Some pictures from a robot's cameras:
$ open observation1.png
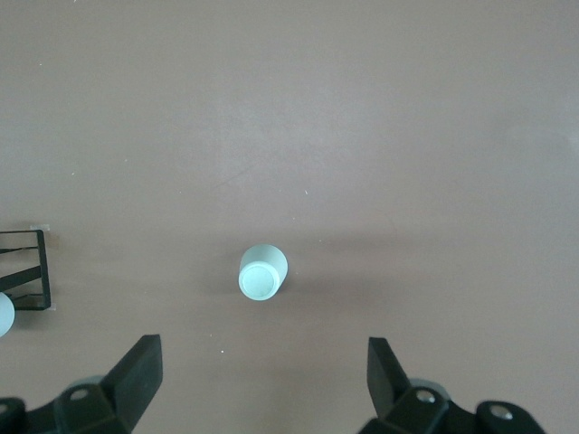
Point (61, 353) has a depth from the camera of 58.3 centimetres.
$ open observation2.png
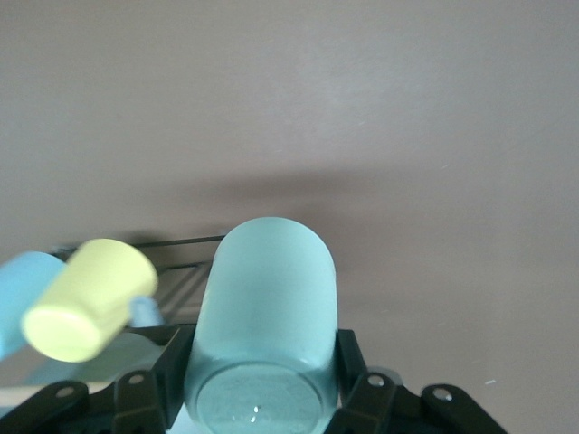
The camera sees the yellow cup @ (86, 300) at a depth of 25.8 centimetres.
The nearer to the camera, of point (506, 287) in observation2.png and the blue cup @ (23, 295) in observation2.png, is the blue cup @ (23, 295) in observation2.png.
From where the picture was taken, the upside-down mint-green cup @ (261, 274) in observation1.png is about 47.4 centimetres away.
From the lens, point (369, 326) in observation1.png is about 57.2 centimetres away.
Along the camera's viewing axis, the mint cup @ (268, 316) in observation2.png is 12.6 centimetres out.
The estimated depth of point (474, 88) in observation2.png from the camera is 34.4 centimetres.
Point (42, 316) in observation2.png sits 24.7 centimetres from the camera.
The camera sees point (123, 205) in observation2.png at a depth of 39.6 centimetres.
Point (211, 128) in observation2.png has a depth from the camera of 37.0 centimetres.
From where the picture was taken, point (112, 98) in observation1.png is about 53.6 centimetres away.
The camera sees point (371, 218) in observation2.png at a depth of 38.2 centimetres.
